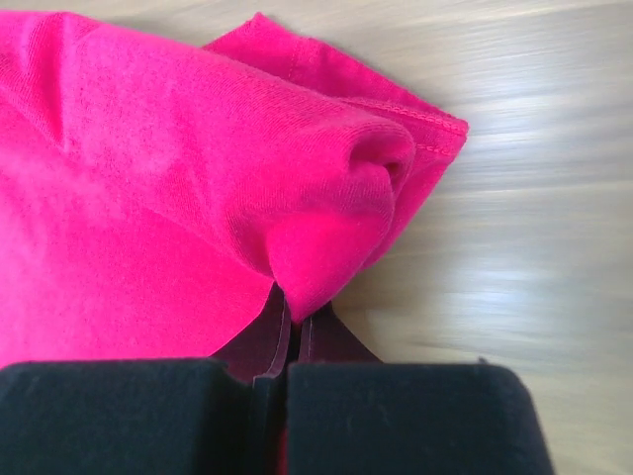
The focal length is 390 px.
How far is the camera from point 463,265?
0.489 feet

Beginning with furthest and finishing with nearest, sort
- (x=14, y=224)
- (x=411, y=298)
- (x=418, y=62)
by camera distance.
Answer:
1. (x=14, y=224)
2. (x=411, y=298)
3. (x=418, y=62)

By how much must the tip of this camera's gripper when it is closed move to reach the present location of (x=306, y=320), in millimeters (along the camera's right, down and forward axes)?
(3, 2, -44)

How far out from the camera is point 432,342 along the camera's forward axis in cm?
16.1

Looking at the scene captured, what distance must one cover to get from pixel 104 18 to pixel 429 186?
141mm

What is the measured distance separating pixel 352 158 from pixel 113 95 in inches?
3.72

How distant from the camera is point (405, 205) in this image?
13.6 centimetres

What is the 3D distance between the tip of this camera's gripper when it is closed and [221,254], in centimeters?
4.0

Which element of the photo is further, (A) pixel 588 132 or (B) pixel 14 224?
(B) pixel 14 224

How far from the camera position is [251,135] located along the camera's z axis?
0.118m

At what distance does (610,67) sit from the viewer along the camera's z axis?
12.2 cm

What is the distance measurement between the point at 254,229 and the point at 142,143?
55 mm

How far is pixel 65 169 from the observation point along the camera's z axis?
0.558ft

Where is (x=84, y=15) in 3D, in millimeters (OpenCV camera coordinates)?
(-92, -88, 151)

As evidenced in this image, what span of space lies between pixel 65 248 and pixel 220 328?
0.085 m

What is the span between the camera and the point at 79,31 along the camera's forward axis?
139 mm

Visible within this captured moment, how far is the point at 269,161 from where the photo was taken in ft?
0.379

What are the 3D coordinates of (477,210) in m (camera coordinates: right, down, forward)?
(0.058, -0.011, 0.142)

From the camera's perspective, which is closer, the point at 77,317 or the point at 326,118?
the point at 326,118

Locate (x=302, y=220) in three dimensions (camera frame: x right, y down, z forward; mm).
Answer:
(-5, -6, 117)

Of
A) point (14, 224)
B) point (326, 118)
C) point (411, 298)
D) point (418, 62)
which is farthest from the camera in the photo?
point (14, 224)

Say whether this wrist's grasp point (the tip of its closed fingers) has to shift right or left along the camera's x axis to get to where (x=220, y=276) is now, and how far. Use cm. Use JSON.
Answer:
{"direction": "left", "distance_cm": 3.6}

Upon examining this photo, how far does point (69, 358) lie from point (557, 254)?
0.232 m

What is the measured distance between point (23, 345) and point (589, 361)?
0.271 metres

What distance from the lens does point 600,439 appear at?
15.8 centimetres

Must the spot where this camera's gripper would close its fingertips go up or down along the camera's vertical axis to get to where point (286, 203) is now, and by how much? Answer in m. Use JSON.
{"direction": "up", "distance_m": 0.030}

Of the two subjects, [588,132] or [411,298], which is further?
[411,298]
